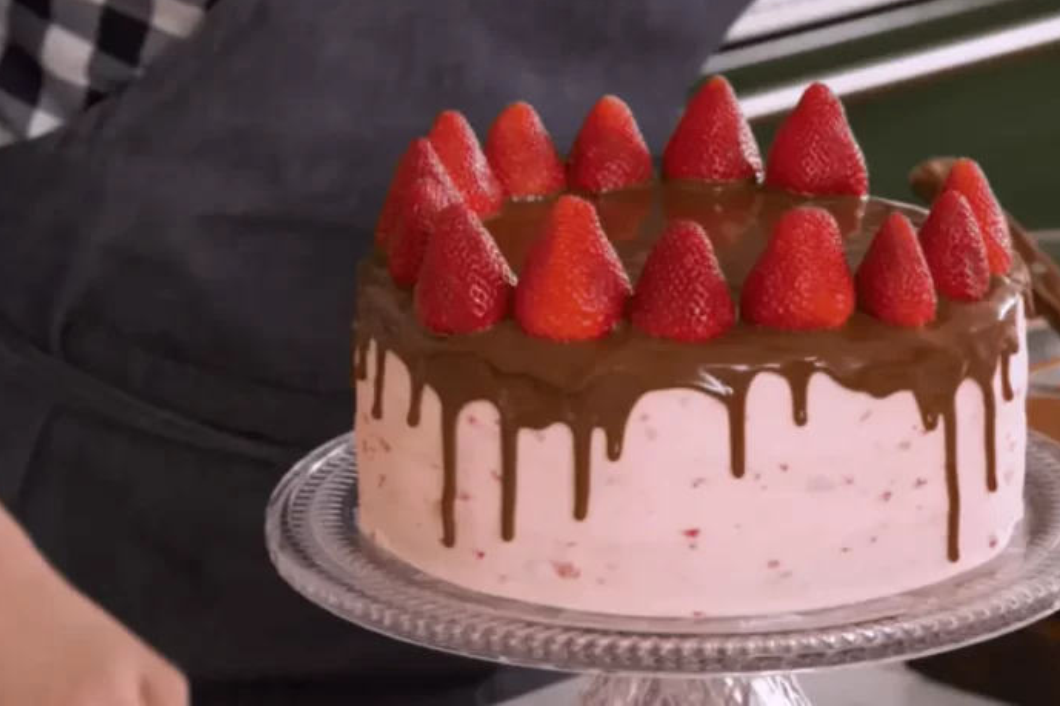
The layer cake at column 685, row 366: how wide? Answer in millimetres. The layer cake at column 685, row 366: about 207 millimetres.
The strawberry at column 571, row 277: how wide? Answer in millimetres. The strawberry at column 571, row 277: about 33 millimetres.
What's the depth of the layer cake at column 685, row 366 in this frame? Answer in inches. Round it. Its depth is about 36 inches.
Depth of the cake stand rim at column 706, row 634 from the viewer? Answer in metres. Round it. Around 0.92 metres.
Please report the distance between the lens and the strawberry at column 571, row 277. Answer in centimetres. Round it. It's roughly 92 centimetres from the lens.
